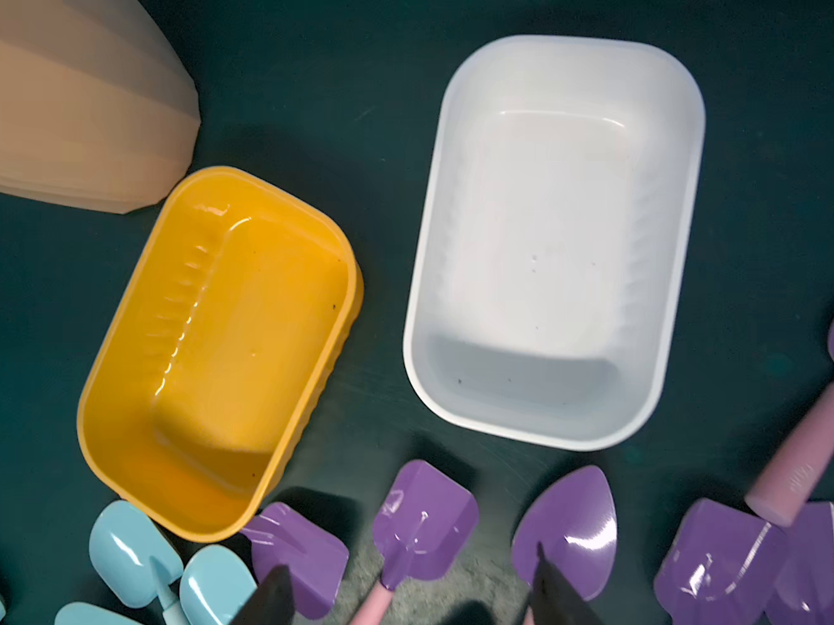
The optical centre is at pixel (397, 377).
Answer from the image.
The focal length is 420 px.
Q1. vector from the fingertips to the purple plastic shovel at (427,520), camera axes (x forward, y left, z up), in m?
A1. [0.240, -0.018, -0.069]

